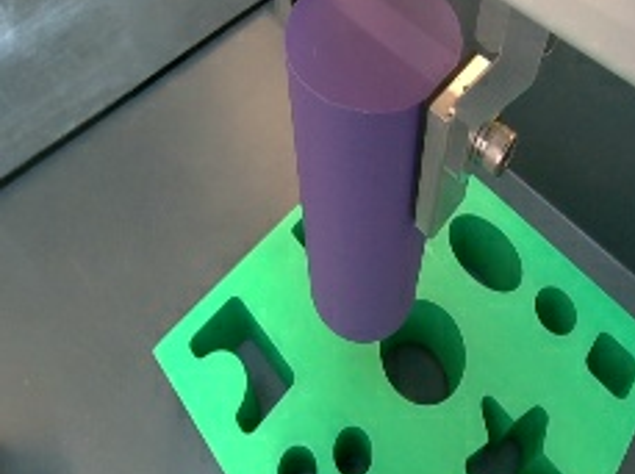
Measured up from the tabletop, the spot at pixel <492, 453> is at 0.00 m.
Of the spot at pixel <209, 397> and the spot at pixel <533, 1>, the spot at pixel <533, 1> is higher.
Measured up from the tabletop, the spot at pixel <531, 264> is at 0.05 m.
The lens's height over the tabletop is 0.30 m.
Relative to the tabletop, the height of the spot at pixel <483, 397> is 0.05 m.
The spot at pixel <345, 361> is 0.05 m above the tabletop.
